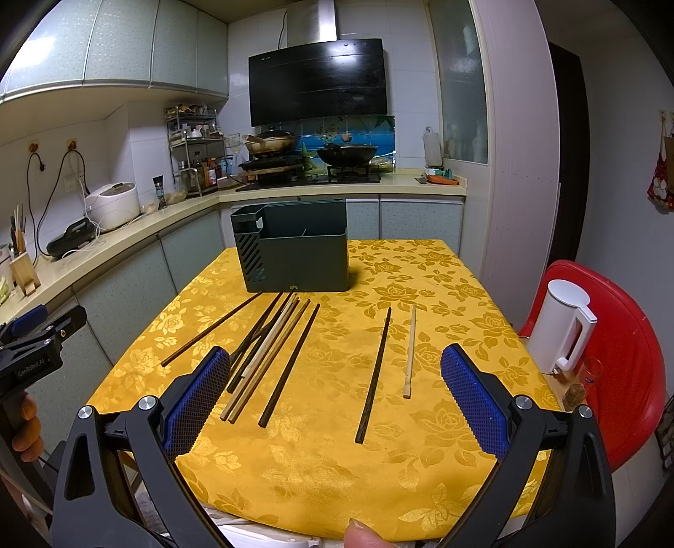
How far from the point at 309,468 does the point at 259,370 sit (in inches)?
6.07

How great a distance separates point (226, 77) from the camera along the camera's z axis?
128.8cm

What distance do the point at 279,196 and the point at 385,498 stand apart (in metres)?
1.160

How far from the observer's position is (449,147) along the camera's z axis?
3.978 ft

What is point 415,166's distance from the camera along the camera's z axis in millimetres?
1461

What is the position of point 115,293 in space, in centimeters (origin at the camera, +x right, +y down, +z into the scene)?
(-71.0, 5.2, 61.6)

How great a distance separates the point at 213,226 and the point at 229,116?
3.031 ft

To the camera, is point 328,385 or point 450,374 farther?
point 328,385

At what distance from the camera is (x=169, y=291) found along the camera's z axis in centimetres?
88.9

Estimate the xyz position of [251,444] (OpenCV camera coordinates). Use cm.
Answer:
(-8.6, 17.4, 21.9)

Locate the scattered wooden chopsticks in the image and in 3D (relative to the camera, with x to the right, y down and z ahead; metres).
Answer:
[267, 345], at (-0.096, 0.098, 0.356)

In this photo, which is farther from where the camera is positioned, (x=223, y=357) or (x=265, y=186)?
(x=265, y=186)

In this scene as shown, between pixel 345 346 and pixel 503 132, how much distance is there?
0.828 m

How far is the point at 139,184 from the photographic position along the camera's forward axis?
1.005m

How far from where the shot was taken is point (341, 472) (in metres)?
0.191

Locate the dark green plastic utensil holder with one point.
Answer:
(295,257)

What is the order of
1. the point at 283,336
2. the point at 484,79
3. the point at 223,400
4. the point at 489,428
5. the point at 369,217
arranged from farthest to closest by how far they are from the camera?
the point at 369,217 → the point at 484,79 → the point at 283,336 → the point at 223,400 → the point at 489,428

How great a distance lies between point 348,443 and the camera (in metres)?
0.221

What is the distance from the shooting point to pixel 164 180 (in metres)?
1.183
